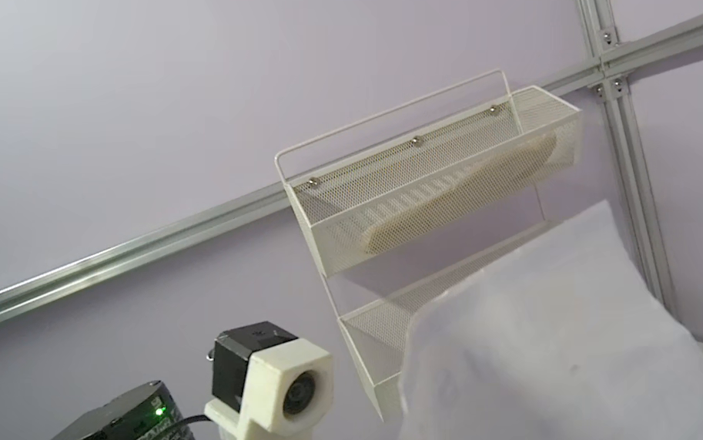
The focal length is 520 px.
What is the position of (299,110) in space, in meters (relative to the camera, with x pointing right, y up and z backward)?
(-0.058, 0.120, -0.665)

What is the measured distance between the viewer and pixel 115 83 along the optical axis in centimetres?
63.2

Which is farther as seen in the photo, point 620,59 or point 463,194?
point 620,59

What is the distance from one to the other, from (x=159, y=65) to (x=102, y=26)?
0.212 feet

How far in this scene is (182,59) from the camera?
2.112 ft

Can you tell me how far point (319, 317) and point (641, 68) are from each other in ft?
1.755

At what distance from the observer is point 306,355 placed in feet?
0.720

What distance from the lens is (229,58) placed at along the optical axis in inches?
25.65

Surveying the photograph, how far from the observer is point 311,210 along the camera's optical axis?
64.0cm

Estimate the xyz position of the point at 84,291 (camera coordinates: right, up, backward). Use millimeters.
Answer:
(-297, -80, -627)

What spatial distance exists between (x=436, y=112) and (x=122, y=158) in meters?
0.380

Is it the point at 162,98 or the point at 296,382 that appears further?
the point at 162,98

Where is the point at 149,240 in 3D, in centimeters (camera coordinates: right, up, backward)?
(-22.3, -2.6, -62.3)

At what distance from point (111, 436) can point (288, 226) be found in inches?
16.46

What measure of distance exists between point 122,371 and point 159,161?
0.763 feet

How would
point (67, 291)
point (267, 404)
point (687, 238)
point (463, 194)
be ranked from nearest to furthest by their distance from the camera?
1. point (267, 404)
2. point (463, 194)
3. point (67, 291)
4. point (687, 238)

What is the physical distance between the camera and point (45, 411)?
623 millimetres

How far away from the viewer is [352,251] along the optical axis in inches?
21.48

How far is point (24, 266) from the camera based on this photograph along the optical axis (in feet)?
2.027

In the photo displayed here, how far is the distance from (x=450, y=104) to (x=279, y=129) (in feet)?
0.732

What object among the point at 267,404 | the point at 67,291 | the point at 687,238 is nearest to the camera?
the point at 267,404

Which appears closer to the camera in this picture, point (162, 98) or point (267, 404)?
point (267, 404)

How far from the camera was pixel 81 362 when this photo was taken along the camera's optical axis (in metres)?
0.629
